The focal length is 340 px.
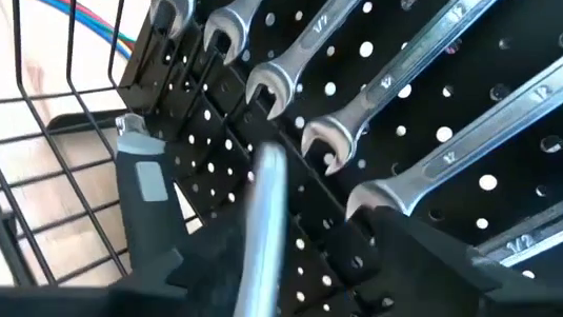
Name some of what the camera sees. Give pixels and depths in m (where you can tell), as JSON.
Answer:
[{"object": "black-handled knife", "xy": [142, 193], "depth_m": 0.192}, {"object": "grey bar", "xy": [263, 218]}]

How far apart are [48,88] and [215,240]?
0.867 feet

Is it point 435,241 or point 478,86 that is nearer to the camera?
point 435,241

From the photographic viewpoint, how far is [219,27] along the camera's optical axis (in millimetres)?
165

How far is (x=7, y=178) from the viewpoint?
0.21 metres

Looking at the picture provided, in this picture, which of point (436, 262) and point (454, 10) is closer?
point (436, 262)

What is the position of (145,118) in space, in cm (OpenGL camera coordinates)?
(-9.1, 2.7, -22.6)

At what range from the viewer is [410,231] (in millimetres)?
84

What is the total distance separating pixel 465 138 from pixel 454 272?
0.195 feet

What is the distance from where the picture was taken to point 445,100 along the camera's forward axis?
11.8 centimetres

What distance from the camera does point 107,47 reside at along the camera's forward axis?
331 mm

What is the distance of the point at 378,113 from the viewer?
13.3 centimetres

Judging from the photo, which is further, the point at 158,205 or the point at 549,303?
the point at 158,205

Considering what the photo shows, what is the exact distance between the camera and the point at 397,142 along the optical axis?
131 mm

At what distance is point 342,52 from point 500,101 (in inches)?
2.31

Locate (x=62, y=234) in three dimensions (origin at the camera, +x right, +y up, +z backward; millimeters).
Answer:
(-136, -47, -209)

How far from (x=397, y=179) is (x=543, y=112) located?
0.156 ft

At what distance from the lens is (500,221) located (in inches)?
4.45
